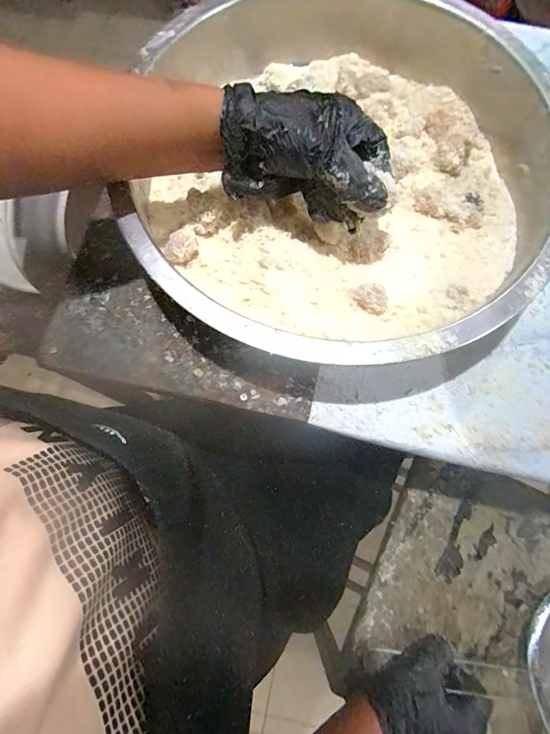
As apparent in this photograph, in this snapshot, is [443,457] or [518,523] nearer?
[443,457]

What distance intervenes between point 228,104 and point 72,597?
0.919 feet

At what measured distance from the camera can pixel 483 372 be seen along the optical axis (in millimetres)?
344

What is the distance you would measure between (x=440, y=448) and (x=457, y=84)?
14.65 inches

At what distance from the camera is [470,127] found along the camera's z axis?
0.401 m

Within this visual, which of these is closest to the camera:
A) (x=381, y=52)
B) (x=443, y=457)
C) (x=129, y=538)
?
(x=129, y=538)

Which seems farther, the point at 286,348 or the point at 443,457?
the point at 443,457

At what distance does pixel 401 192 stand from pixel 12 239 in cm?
39.8

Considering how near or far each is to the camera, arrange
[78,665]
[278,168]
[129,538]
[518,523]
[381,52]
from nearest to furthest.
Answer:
[78,665], [129,538], [278,168], [381,52], [518,523]

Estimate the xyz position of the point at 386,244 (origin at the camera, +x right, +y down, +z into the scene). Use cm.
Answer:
(10.3, -11.3, 35.5)

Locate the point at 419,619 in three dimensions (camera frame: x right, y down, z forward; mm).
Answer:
(160, 280, 427)

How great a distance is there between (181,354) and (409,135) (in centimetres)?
31.4

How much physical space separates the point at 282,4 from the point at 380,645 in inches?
26.03

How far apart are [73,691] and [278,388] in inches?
9.10

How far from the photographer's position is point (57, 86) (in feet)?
0.749

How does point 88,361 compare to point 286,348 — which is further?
point 88,361

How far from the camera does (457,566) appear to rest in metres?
0.439

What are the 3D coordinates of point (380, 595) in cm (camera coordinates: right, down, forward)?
(11.9, 25.5, 43.1)

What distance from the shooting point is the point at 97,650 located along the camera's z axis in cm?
16.2

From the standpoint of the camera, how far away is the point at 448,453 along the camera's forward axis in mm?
325

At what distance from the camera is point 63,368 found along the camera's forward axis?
1.112ft

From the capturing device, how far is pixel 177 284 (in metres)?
0.280

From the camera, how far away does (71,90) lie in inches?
9.08
